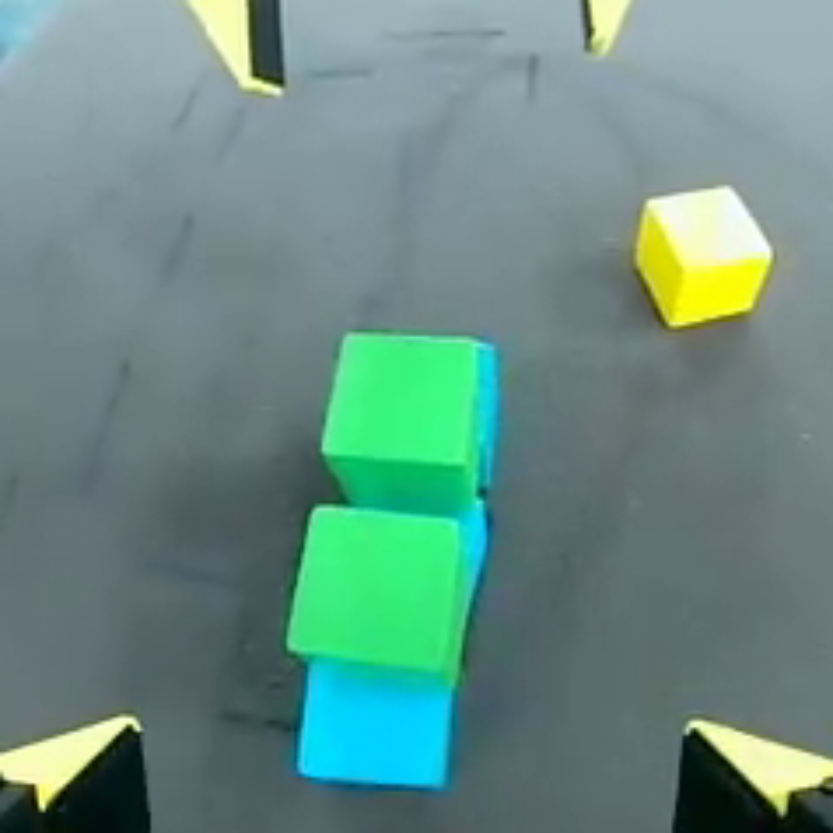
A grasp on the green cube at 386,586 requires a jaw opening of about 32mm.
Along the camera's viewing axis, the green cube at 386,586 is 137mm out.
